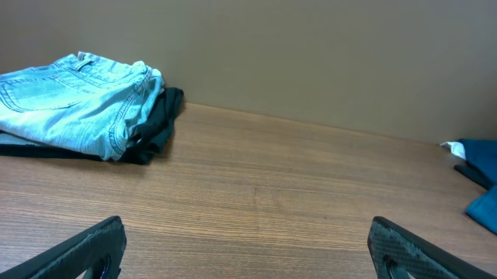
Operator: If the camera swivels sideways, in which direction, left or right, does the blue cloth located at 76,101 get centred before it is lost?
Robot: Left.
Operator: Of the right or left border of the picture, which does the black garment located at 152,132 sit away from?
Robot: Right.
